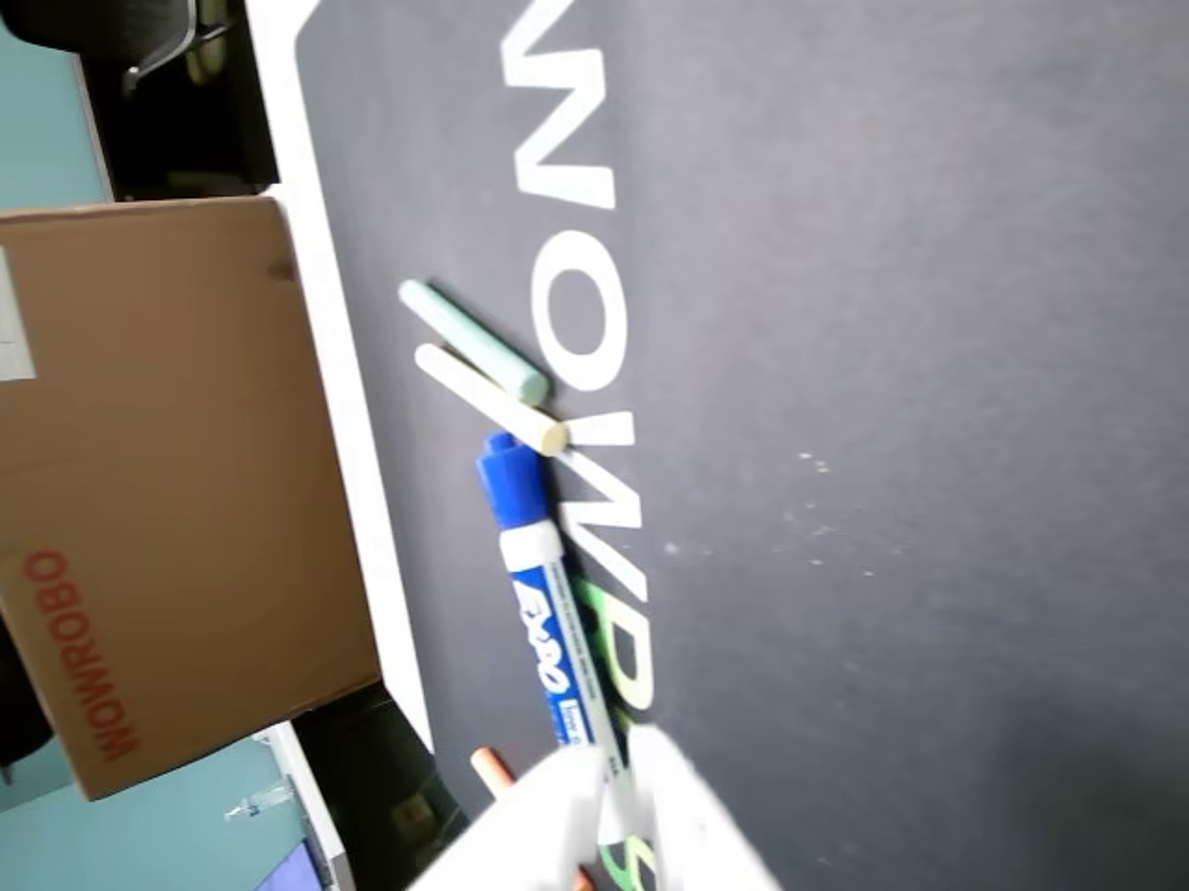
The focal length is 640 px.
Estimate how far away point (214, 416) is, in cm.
46.6
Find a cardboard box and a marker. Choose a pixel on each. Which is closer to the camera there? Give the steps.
Cardboard box: pixel (168, 481), depth: about 45.8 cm
Marker: pixel (554, 624), depth: about 18.4 cm
Comparison: 18.4 < 45.8
Closer: marker
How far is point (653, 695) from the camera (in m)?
0.17
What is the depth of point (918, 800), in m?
0.11
